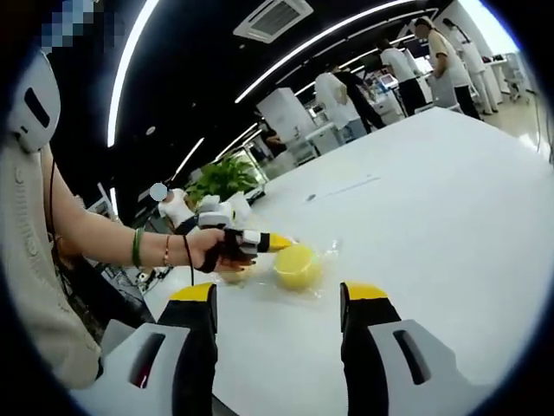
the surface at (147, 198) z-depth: 483.5 cm.
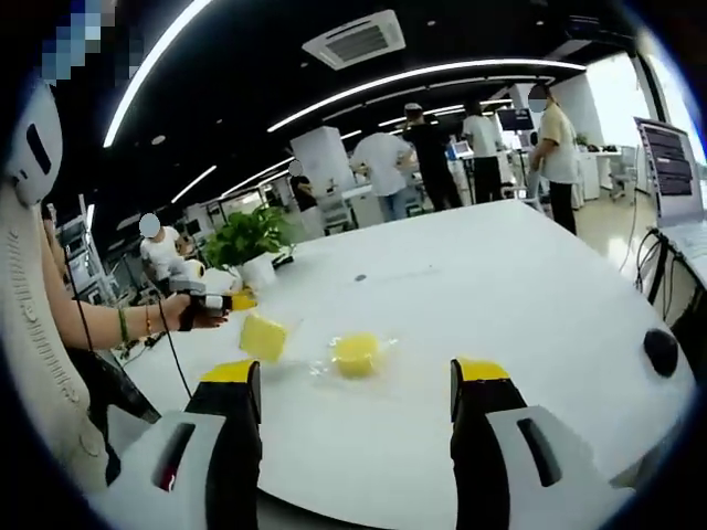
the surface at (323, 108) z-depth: 441.4 cm.
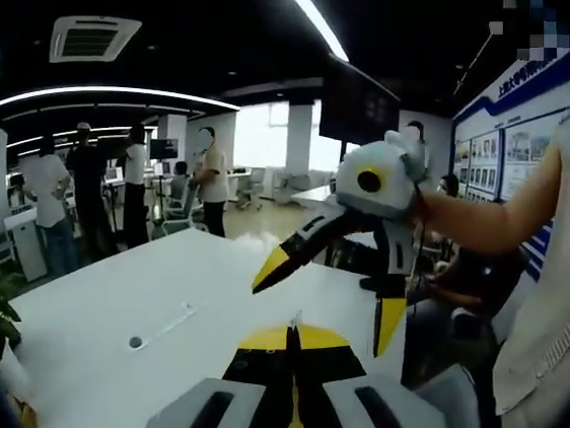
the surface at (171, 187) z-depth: 300.5 cm.
